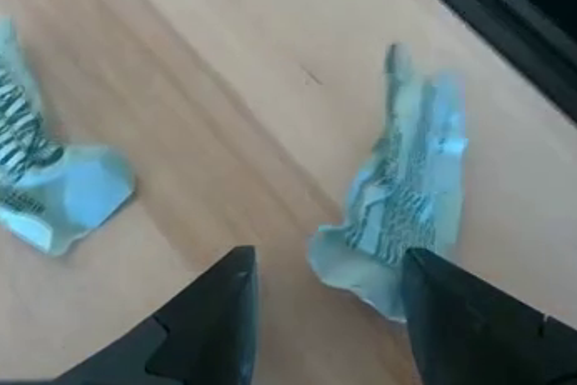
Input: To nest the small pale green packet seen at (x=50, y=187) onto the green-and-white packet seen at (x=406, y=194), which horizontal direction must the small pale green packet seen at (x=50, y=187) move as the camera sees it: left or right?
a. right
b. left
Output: a
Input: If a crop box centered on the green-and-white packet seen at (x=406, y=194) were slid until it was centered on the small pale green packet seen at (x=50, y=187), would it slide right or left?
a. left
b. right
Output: a
